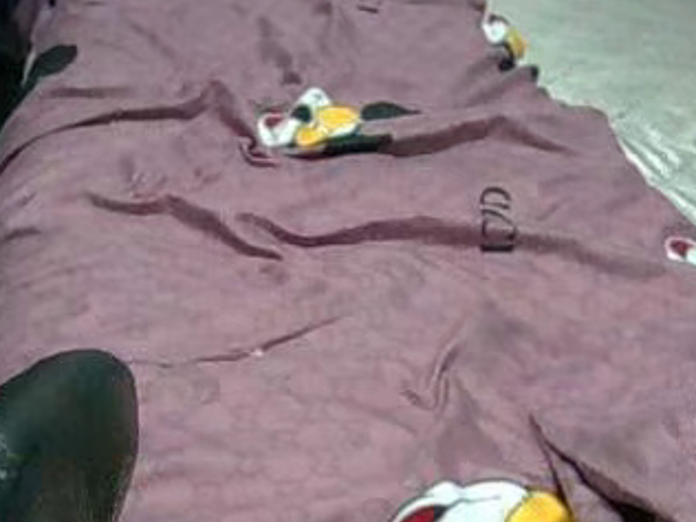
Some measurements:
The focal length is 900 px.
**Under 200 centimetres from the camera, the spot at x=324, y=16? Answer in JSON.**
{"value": true}

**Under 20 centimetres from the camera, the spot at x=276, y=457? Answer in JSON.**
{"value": false}

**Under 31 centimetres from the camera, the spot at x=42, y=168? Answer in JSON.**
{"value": false}

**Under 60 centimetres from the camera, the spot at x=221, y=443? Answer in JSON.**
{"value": true}

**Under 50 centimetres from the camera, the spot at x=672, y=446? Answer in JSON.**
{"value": true}

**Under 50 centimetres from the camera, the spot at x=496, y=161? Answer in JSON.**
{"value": false}

